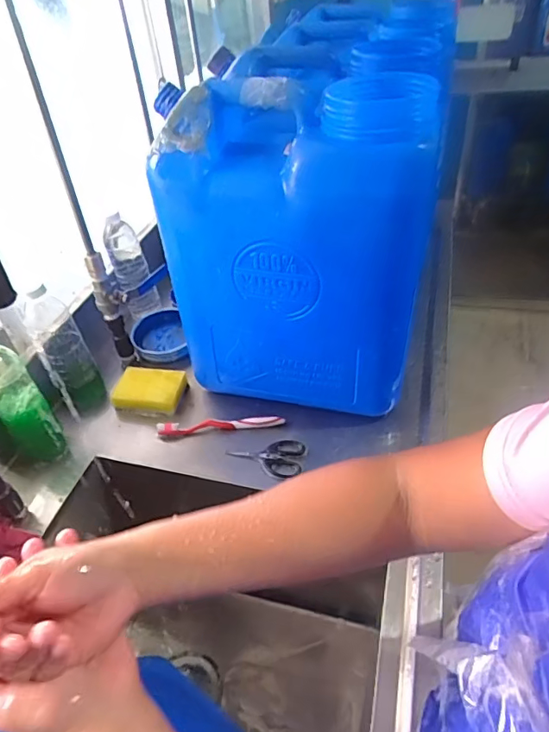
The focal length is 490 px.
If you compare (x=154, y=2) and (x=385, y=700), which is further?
(x=154, y=2)

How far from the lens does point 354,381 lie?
2.142 ft

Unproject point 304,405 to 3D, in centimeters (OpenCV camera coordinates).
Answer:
(4.4, 5.8, 72.4)

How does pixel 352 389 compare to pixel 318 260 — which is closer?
pixel 318 260

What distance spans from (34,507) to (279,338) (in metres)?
0.404

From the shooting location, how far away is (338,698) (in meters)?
0.763

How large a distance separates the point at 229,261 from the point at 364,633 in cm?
64.6

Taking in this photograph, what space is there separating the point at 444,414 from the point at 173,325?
50.0 cm

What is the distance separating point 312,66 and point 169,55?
0.606m

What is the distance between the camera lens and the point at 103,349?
0.898m

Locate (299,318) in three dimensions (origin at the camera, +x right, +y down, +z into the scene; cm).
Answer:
(3.1, -5.9, 60.6)

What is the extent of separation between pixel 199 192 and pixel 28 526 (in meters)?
0.481

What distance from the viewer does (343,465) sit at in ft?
1.300

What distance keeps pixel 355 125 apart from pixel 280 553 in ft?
1.291

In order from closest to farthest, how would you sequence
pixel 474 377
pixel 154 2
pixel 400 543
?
pixel 400 543
pixel 154 2
pixel 474 377

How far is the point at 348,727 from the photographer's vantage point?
733 mm

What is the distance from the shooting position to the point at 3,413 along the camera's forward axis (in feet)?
2.106

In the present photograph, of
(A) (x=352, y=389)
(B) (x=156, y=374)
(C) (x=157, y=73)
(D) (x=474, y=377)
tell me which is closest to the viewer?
(A) (x=352, y=389)

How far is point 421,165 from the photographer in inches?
19.47

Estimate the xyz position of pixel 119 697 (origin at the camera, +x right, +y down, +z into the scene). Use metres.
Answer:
(-0.101, 0.216, 0.322)

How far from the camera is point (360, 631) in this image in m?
0.820

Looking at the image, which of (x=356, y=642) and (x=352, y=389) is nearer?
(x=352, y=389)

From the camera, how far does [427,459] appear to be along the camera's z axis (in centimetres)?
37.9
